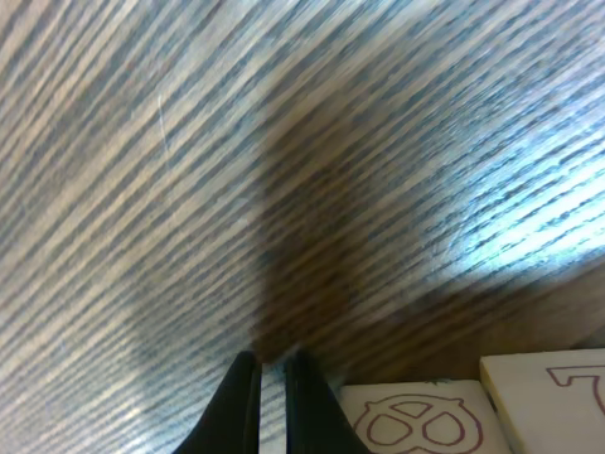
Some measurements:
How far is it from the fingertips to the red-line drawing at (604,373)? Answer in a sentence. Right now, the red-line drawing at (604,373) is 0.066 m from the gripper tips.
